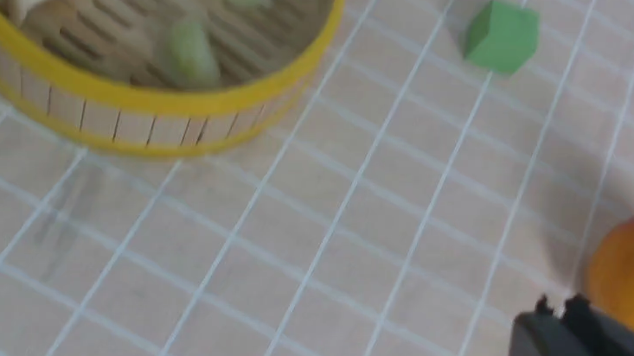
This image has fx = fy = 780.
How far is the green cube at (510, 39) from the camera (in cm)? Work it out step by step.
Physical span: about 4.7 cm
Edges: (469, 26), (536, 48)
Apparent span = sqrt((536 - 469)^2 + (48 - 26)^2) = 71 px
Depth = focal length * physical span / apparent span = 780 * 4.7 / 71 = 51.6 cm
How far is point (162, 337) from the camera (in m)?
0.40
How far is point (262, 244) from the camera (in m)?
0.44
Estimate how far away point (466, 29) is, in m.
0.55
